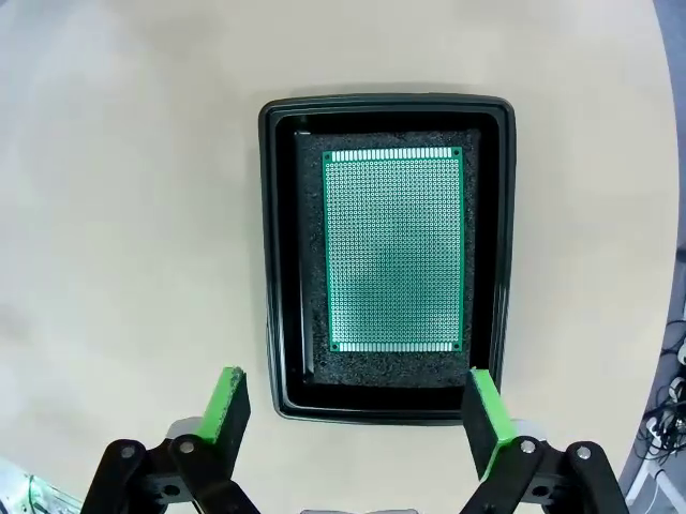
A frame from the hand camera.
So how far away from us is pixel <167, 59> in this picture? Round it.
around 23 cm
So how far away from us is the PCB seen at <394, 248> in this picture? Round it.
around 22 cm
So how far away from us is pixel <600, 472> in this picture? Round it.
around 7 cm
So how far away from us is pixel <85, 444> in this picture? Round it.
around 30 cm
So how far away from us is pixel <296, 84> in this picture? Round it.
around 22 cm
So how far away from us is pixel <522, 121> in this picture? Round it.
around 21 cm
